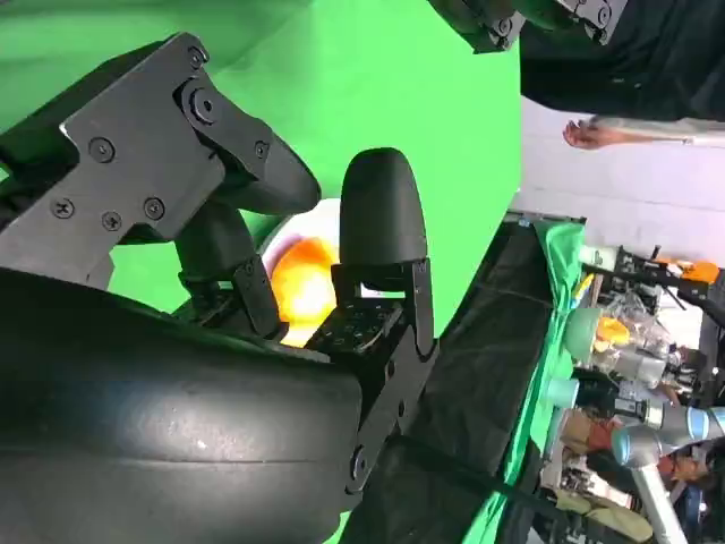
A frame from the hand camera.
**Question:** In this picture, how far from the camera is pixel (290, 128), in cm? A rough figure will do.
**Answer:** 31

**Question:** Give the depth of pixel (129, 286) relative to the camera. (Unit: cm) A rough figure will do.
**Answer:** 24

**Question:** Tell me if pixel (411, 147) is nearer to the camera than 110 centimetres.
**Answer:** yes

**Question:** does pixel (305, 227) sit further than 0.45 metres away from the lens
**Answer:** no

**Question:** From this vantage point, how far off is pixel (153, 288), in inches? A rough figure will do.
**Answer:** 10

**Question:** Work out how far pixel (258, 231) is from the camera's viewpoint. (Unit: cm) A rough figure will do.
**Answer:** 30

